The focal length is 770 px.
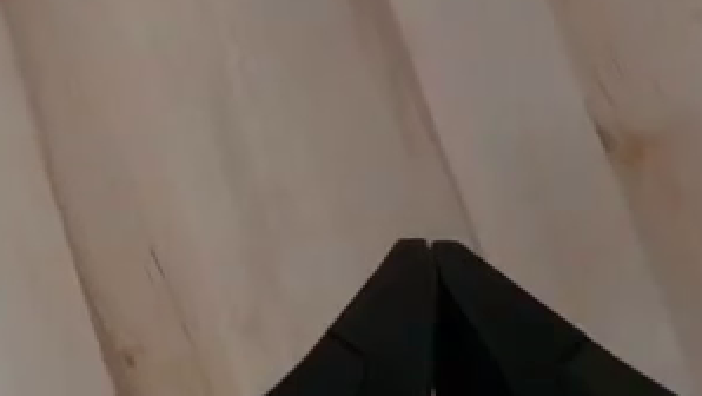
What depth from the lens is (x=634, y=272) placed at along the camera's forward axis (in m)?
0.232

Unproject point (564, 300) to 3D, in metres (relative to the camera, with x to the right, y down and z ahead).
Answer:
(0.066, 0.031, 0.237)

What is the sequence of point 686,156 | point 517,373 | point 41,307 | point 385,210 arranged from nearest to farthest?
point 517,373, point 686,156, point 385,210, point 41,307

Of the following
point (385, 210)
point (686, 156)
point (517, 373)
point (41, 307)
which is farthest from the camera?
point (41, 307)

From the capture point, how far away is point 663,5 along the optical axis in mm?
229

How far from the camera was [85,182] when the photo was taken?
0.275 metres

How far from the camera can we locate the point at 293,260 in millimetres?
257

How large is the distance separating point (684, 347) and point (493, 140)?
84 mm

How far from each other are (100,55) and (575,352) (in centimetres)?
24.0

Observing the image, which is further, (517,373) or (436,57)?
(436,57)

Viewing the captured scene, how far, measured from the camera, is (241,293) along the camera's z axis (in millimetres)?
261

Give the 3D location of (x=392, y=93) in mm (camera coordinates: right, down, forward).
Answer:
(14, -35, 249)

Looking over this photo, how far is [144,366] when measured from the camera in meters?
0.270

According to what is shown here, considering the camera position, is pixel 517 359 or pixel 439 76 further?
pixel 439 76

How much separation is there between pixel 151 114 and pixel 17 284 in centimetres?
8.0

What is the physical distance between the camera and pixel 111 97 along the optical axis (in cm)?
27.3

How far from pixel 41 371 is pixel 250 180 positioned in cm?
10.4

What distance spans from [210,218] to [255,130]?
3.4 cm

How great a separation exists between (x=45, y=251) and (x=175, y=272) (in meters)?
0.051

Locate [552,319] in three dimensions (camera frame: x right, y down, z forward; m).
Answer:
(0.021, 0.013, 0.081)

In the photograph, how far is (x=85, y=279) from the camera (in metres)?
0.276

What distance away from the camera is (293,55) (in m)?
0.257
